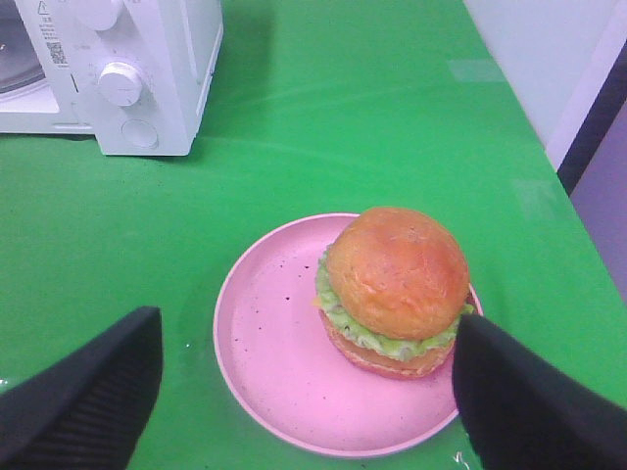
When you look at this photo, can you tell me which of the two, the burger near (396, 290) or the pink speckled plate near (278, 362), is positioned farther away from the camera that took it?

The pink speckled plate.

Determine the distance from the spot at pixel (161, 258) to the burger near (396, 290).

0.236m.

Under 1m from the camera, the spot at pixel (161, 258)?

Yes.

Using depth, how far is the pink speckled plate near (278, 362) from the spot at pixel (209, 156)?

0.265m.

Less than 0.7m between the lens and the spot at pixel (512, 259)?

Yes.

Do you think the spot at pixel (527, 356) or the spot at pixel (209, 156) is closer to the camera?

The spot at pixel (527, 356).

